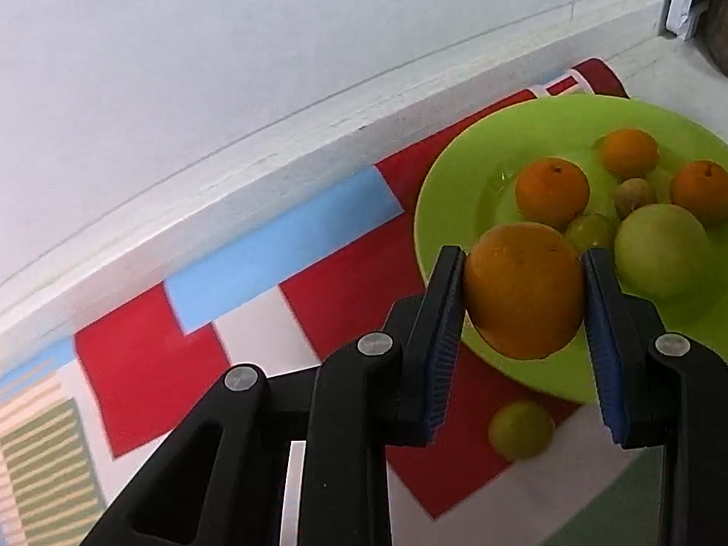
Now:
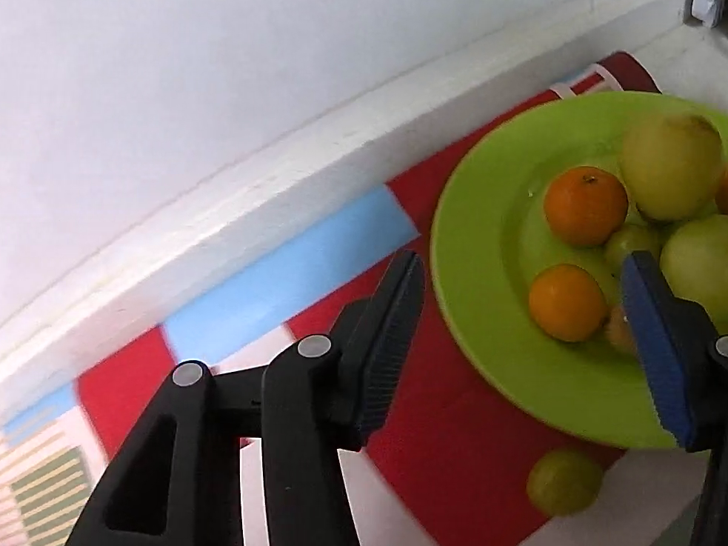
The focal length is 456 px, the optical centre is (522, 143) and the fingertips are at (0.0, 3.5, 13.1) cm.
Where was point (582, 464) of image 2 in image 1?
[538, 414]
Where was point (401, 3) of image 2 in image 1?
[399, 5]
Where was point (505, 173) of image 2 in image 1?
[484, 161]
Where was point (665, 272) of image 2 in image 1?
[616, 257]
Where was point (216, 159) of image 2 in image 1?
[225, 135]
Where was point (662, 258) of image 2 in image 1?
[615, 242]
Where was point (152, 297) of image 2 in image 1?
[157, 257]
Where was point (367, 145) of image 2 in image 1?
[361, 129]
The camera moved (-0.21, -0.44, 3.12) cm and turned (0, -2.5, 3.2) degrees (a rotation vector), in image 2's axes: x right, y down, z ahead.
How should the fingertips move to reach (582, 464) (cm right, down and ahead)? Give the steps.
Same point in image 1: (538, 414)
Lens distortion: too large to triangulate
Estimated depth ≈ 13.4 cm
Right of the camera ≈ 2.1 cm
Down from the camera ≈ 11.6 cm
From the fingertips = (right, down, depth) - fingertips = (2.1, 11.6, 13.4) - (0.0, 3.5, 13.1) = (2.1, 8.1, 0.3) cm
Would the fingertips close on that exact spot? no
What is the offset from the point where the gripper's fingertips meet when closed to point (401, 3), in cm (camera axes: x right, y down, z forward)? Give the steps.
Same point in image 1: (399, 5)
Lens distortion: too large to triangulate
Estimated depth ≈ 22.6 cm
Right of the camera ≈ -6.4 cm
Down from the camera ≈ -7.4 cm
From the fingertips = (right, down, depth) - fingertips = (-6.4, -7.4, 22.6) - (0.0, 3.5, 13.1) = (-6.4, -10.9, 9.5) cm
Would the fingertips close on that exact spot? no
